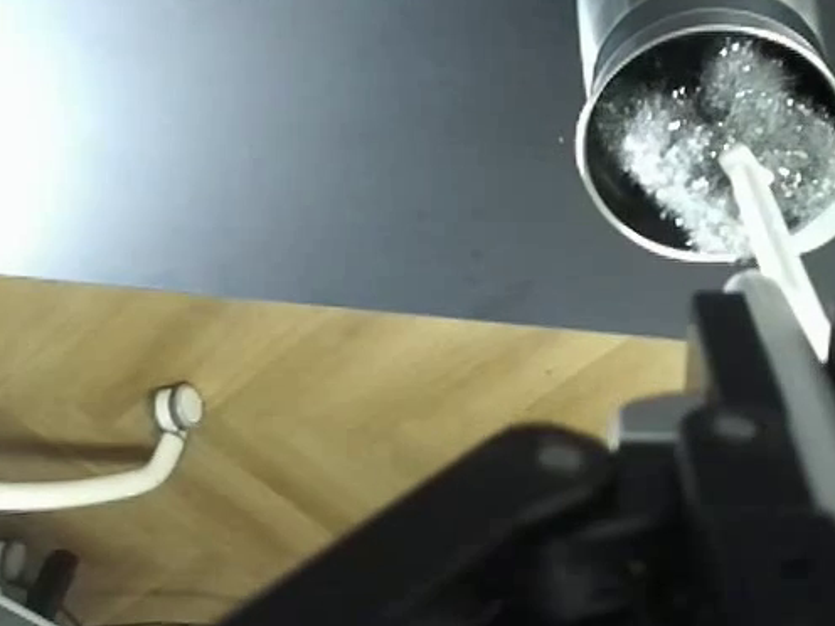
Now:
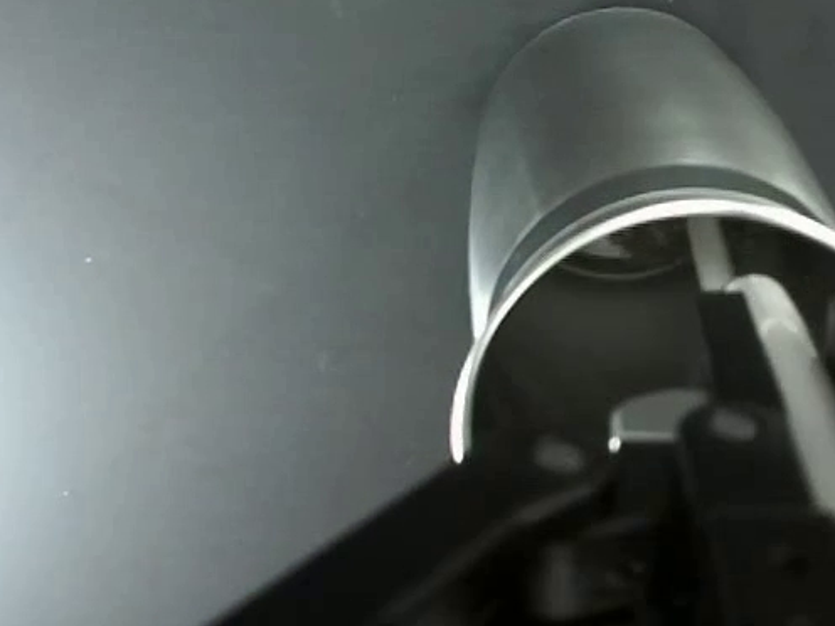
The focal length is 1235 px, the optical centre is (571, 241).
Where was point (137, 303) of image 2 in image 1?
[292, 26]
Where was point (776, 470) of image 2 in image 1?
on the gripper
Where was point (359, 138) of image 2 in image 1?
out of view
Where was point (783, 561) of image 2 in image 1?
on the gripper
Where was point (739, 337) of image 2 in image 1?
on the gripper
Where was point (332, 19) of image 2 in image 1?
out of view
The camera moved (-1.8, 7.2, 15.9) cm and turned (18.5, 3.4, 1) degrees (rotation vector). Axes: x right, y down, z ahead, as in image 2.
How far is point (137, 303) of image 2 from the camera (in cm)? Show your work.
Same point in image 1: (292, 26)
Lens distortion: small
With the camera's turn undone = (292, 26) rotated by (-18.5, -3.4, -1) degrees = (214, 434)
Shift in y = 434 - 303 = 131 px
Pixels from centre = 434 - 241 = 193 px
Depth = (focal length × move down - pixels from centre × move ahead) / shift = (1235 × 7.2 - 193 × 15.9) / 131 = (8892 - 3068.7) / 131 = 5823.3 / 131 = 44.5 cm
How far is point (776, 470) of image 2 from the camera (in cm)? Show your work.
Same point in image 1: it moves with the camera, so can't triangulate
Estimated depth ≈ 12.0 cm
